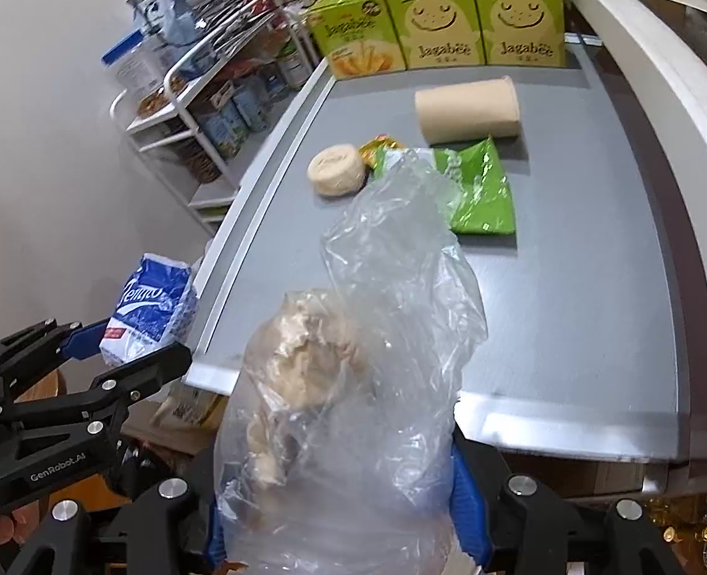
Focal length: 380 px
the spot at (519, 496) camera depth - 7 cm
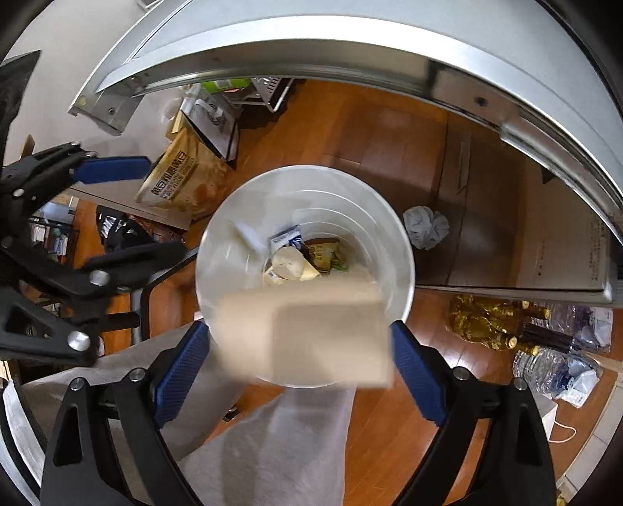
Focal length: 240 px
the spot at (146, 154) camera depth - 57 cm
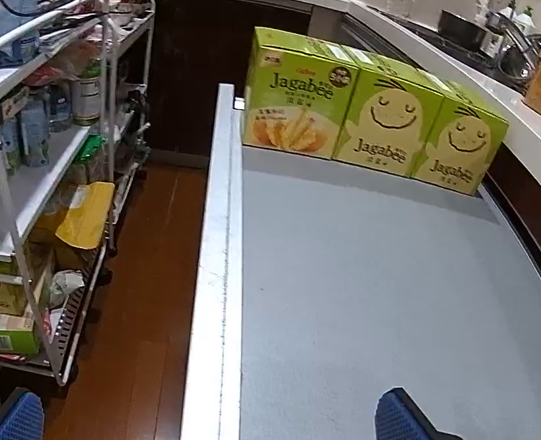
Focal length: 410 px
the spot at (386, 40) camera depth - 89 cm
